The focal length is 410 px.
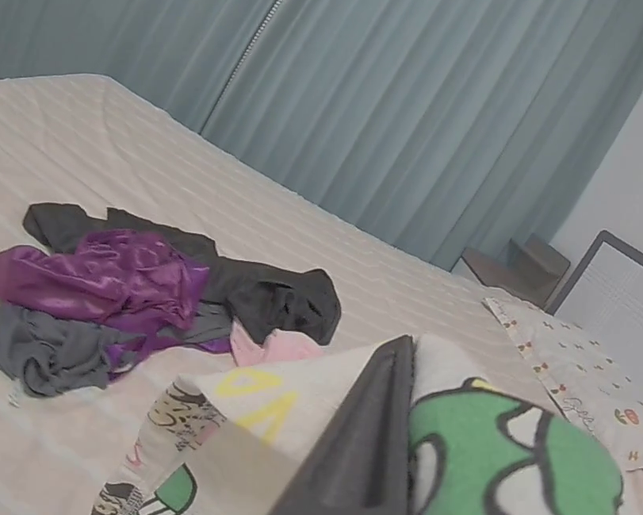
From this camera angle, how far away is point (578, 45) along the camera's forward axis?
1397mm

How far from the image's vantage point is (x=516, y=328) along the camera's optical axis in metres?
1.217

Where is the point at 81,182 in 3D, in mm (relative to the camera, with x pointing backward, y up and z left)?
(-752, 116, 463)

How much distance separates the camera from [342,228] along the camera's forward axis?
4.493 feet

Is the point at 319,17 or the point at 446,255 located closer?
the point at 319,17

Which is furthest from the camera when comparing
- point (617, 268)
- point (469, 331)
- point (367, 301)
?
point (617, 268)

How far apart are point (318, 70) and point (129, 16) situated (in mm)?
802

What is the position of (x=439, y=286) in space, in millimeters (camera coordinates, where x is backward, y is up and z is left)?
(-1351, -104, -384)

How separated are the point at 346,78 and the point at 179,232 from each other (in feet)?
3.345

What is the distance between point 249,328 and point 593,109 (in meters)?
1.785

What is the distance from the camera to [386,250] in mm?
1405

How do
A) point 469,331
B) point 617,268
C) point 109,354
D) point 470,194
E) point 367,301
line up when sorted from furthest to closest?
1. point 470,194
2. point 617,268
3. point 469,331
4. point 367,301
5. point 109,354

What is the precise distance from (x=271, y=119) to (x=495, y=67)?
0.955 meters

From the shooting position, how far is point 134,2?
138.5 centimetres

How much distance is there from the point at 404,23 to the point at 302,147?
650 millimetres

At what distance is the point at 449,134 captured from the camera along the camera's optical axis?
1.596 meters

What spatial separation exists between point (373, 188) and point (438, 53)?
62.3 centimetres

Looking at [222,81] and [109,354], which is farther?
[222,81]

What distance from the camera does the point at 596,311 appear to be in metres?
1.368

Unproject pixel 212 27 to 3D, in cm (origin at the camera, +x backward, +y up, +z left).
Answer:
(-142.3, 84.7, 46.0)

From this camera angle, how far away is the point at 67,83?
104.5 centimetres

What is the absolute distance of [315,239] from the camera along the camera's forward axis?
3.842 feet
